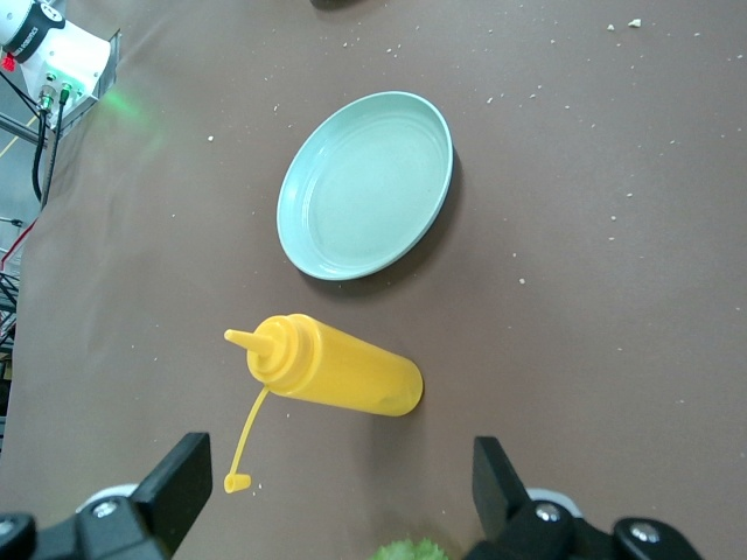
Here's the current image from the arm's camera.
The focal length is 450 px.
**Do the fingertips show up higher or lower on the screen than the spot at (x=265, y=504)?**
higher

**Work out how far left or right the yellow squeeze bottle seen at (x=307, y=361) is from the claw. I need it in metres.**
0.026 left

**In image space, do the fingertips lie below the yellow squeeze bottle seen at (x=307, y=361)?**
yes

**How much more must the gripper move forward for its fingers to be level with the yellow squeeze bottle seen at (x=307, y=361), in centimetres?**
8.3

